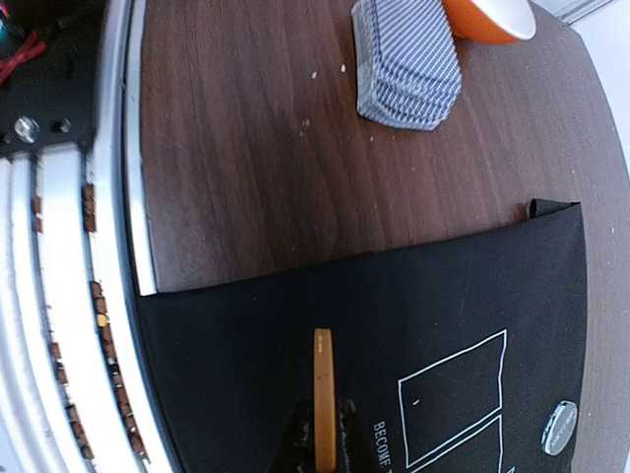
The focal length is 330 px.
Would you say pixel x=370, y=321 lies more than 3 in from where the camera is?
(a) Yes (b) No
a
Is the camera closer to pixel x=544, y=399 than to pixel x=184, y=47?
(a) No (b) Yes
a
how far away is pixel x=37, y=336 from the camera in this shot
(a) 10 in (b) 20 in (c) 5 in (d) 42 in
c
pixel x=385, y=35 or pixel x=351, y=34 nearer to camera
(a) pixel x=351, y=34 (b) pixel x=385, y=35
b
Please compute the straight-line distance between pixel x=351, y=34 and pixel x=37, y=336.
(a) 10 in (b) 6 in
a
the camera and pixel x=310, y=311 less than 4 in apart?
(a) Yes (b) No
b
